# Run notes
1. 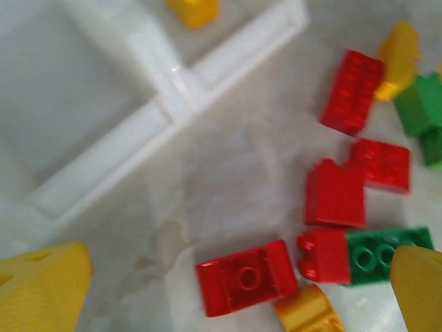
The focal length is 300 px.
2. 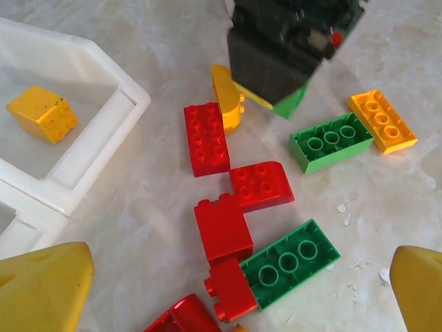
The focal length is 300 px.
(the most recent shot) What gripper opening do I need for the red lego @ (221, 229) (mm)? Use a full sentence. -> A grasp on the red lego @ (221, 229) requires a jaw opening of about 32 millimeters.
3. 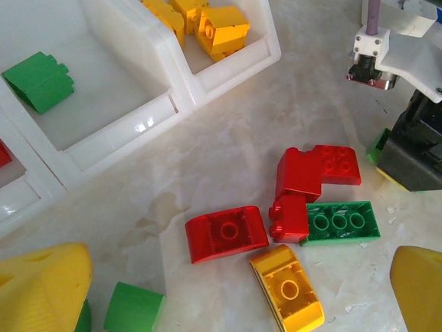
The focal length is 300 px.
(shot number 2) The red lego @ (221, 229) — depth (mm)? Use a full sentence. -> The z-distance from the camera to the red lego @ (221, 229) is 203 millimeters.
